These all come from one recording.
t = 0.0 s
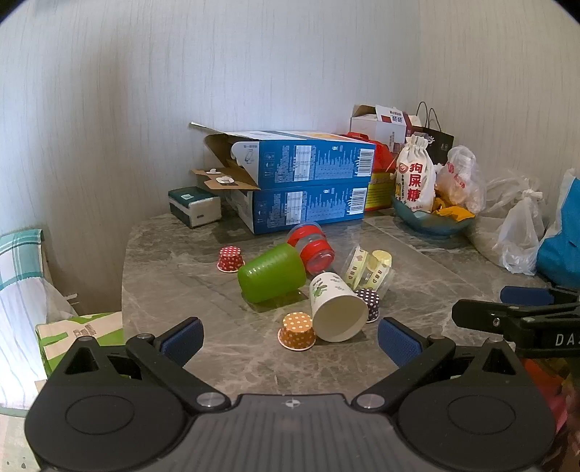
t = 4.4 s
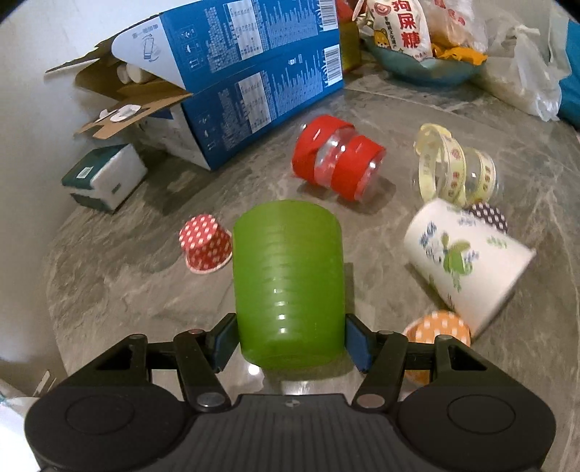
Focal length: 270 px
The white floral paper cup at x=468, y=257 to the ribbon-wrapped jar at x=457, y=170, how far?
Approx. 83 millimetres
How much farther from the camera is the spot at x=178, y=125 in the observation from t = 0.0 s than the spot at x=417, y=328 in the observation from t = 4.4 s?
460 millimetres
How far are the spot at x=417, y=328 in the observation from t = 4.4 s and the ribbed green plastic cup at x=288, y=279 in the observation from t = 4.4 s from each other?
Approx. 83 millimetres
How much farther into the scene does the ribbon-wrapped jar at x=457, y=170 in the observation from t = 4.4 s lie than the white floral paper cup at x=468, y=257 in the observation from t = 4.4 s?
Approx. 41 millimetres
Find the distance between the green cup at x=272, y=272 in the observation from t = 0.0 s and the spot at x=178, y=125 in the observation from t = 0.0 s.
Approx. 507 millimetres
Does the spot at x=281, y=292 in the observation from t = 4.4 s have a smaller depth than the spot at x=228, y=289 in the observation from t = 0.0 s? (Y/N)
Y
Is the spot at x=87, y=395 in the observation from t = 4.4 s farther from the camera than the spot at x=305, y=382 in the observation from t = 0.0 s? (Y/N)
N
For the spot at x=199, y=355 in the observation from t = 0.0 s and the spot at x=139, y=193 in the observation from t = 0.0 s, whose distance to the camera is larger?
The spot at x=139, y=193 in the observation from t = 0.0 s
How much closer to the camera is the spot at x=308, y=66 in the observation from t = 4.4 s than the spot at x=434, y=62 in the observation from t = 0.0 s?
457 millimetres
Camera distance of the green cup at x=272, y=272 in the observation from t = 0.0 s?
Approx. 375 millimetres
